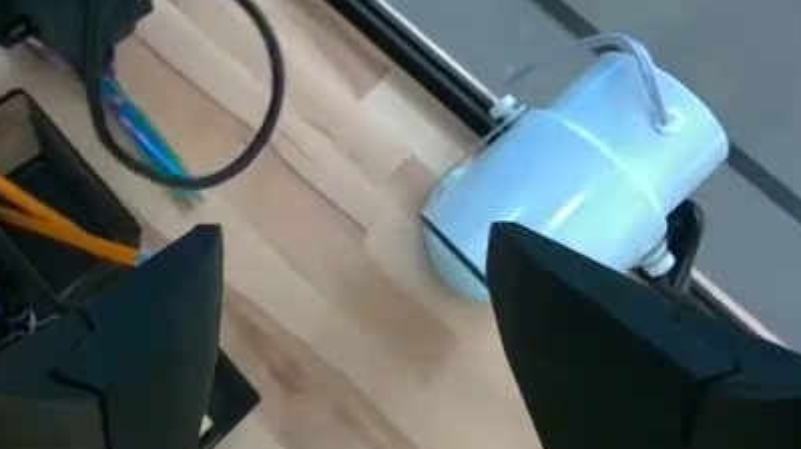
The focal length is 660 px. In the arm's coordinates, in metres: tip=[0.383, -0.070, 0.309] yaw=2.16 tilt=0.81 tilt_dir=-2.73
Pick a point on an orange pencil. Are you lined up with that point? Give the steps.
Orange pencil: at (13, 193)
Spot straight below the gripper: (222, 396)
Error right in the image ≈ -0.125 m
Error up in the image ≈ 0.096 m
Image right, in the arm's axes = (cos(yaw), sin(yaw)) = (cos(2.16), sin(2.16)) = (-0.556, 0.831)
Image up, in the arm's axes = (-sin(yaw), cos(yaw)) = (-0.831, -0.556)
Move = error right · image right + error up · image up = -0.125 · (-0.556, 0.831) + 0.096 · (-0.831, -0.556) = (-0.010, -0.157) m
New position = tip + move = (0.383, -0.070) + (-0.010, -0.157) = (0.373, -0.227) m
Length of the move = √((-0.010)² + (-0.157)²) = 0.157 m
Lined up (within 0.02 m)? 0.157 ≥ 0.02, so no
